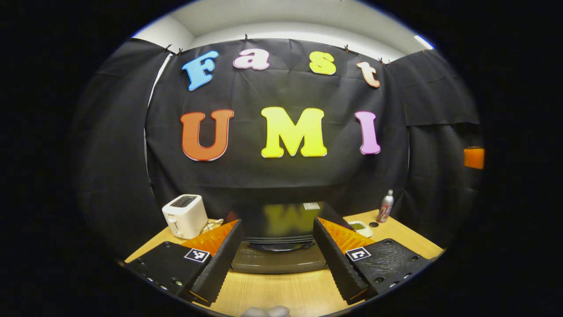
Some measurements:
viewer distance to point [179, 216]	33.9 cm
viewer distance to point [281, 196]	63.6 cm
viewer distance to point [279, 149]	64.0 cm
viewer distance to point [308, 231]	25.7 cm
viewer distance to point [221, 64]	59.0 cm
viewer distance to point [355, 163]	66.8 cm
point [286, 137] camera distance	64.3 cm
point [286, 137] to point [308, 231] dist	48.8 cm
